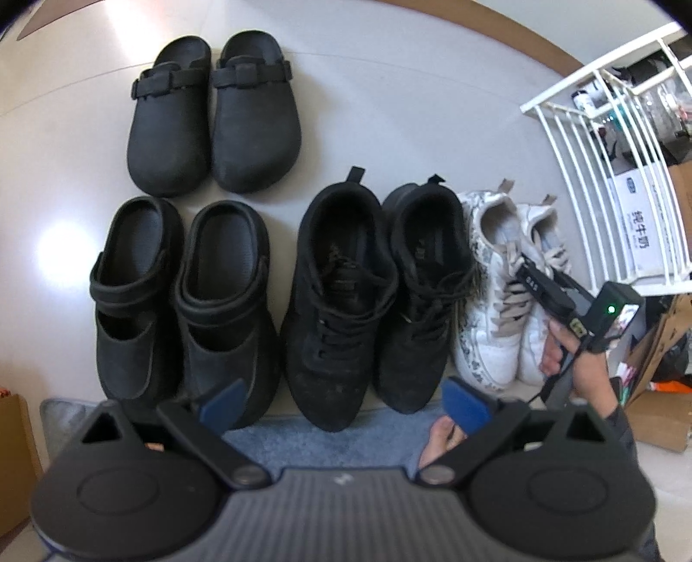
- how far away is the blue mat seen at [329, 441] from the camera in this shot
Measure in mm. Roughly is fine.
- 399 millimeters
- Which has the larger depth value, pixel [109, 216] or the pale grey floor seen at [389, 100]?
- the pale grey floor seen at [389, 100]
- Judge whether pixel [125, 108] lies more than 670 millimeters away from the camera. (yes/no)
- no
- distance from camera to pixel [360, 201], in mm? Roughly is fine.
- 319 millimeters
- When you look at this photo, can you tell me which of the two, pixel [437, 161] or pixel [75, 332], is positioned farther away from the camera that took it?
- pixel [437, 161]
